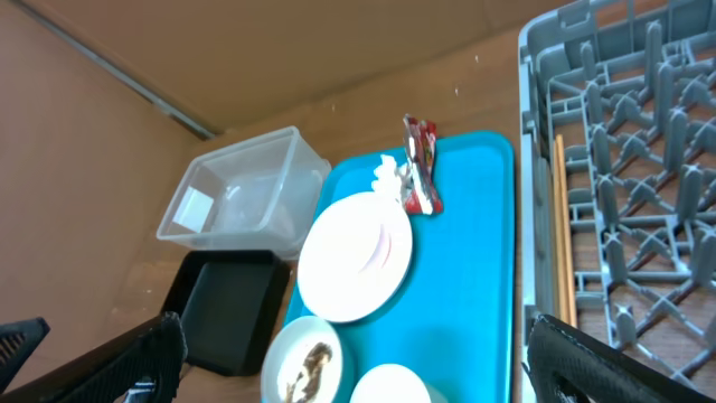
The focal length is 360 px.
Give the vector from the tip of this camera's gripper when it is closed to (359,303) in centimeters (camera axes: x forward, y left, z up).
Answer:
(35.9, -0.6, -9.5)

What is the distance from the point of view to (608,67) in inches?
16.23

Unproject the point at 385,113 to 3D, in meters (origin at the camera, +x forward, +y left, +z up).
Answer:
(0.637, -0.054, 0.151)

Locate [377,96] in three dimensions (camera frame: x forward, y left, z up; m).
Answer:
(0.674, -0.042, 0.191)

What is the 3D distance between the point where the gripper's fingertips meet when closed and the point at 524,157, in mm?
287

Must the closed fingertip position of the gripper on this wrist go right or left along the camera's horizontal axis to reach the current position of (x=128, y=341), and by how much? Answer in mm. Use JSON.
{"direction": "left", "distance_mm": 47}

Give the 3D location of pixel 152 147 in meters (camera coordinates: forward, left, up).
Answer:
(1.011, 0.566, 0.147)

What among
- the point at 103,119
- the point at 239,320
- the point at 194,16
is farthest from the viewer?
the point at 103,119

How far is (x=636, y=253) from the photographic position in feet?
1.06

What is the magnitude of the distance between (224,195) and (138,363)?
76.2cm

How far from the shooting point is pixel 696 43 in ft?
1.21

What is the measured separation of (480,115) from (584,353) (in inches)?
19.01

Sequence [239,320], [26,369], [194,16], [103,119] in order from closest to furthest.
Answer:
1. [239,320]
2. [194,16]
3. [26,369]
4. [103,119]

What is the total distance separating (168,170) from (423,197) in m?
0.85

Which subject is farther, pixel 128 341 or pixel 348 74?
pixel 348 74

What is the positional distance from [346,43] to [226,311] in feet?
1.69

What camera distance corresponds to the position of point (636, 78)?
0.39 m

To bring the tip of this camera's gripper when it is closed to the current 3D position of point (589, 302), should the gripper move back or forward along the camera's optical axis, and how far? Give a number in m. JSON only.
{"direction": "forward", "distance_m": 0.229}

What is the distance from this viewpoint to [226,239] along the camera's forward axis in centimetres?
57.4

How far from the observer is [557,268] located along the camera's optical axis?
33.1cm

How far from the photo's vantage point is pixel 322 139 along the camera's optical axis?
0.71 m

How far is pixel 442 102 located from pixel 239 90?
49.6 centimetres

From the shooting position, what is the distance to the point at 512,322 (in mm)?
352

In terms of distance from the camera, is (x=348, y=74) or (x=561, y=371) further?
(x=348, y=74)

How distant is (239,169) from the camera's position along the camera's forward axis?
2.443 ft

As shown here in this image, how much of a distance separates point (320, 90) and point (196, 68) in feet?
0.95

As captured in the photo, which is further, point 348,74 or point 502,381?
point 348,74
